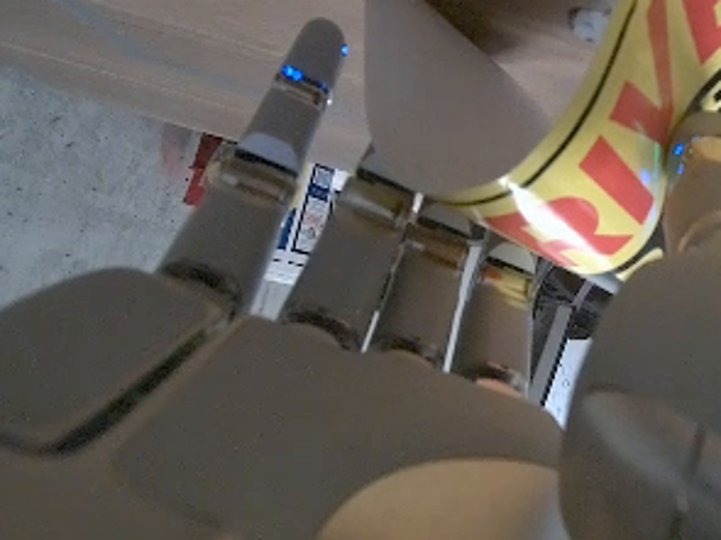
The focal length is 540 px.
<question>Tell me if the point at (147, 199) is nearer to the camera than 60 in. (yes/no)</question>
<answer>Yes</answer>
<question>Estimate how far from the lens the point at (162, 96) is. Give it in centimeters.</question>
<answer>54.9 cm from the camera.</answer>
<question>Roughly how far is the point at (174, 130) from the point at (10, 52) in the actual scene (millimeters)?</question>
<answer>Roughly 420 mm.</answer>
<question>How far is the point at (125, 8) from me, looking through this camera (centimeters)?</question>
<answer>Depth: 32.3 cm.</answer>
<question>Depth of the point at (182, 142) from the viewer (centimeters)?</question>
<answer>Maybe 100.5 cm.</answer>
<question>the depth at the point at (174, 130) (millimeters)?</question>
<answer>Looks like 974 mm.</answer>
